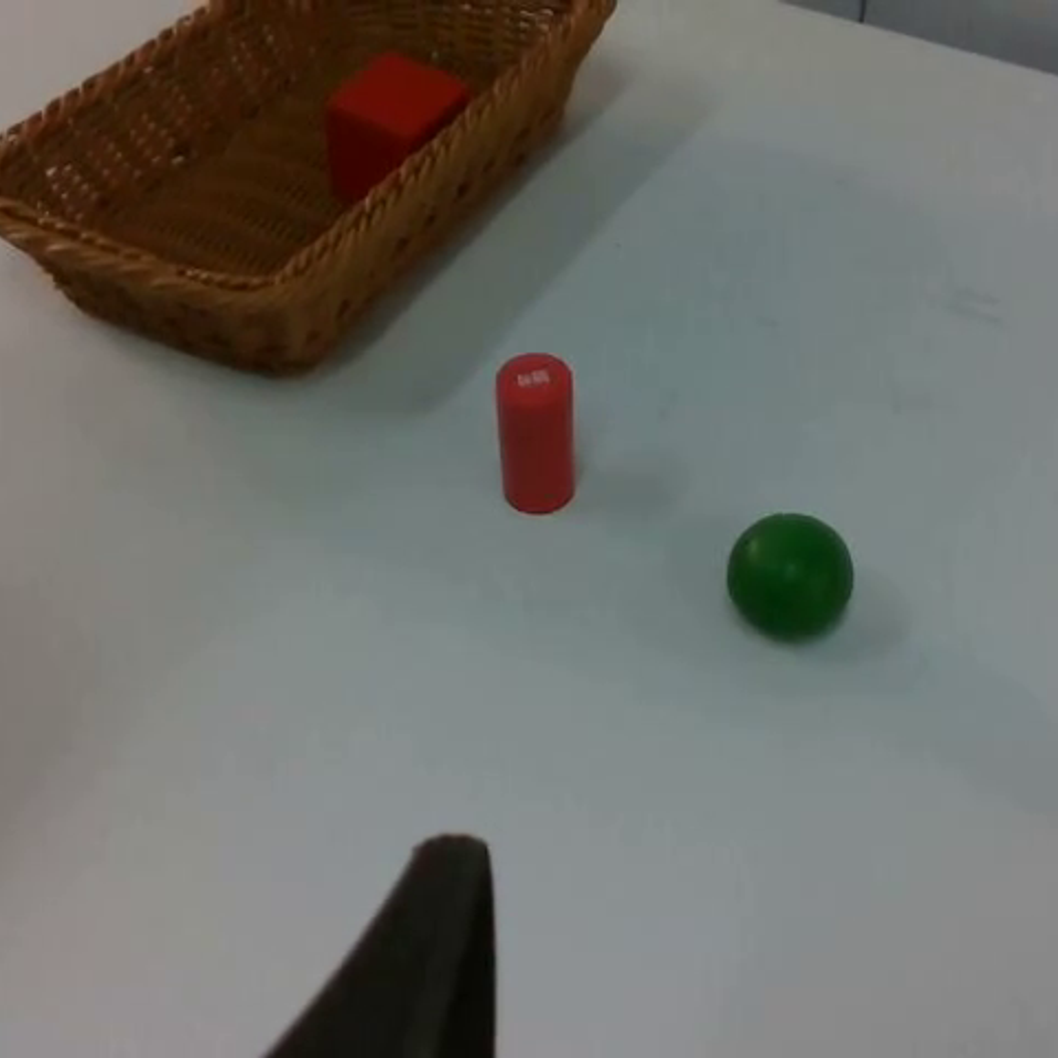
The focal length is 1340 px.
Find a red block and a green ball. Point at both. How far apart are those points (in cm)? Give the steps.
Red block: pixel (393, 104), depth ≈ 60.2 cm
Green ball: pixel (790, 563), depth ≈ 46.2 cm
Offset in the image plane ≈ 25.6 cm
Depth offset = 60.2 - 46.2 = 14.0 cm
Total distance = √(offset in the image plane² + depth offset²) = √(25.6² + 14.0²) = 29.2 cm
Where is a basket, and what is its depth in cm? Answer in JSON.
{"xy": [164, 188], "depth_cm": 66.6}
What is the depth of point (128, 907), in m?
0.428
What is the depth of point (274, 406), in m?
0.577
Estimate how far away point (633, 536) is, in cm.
52.1
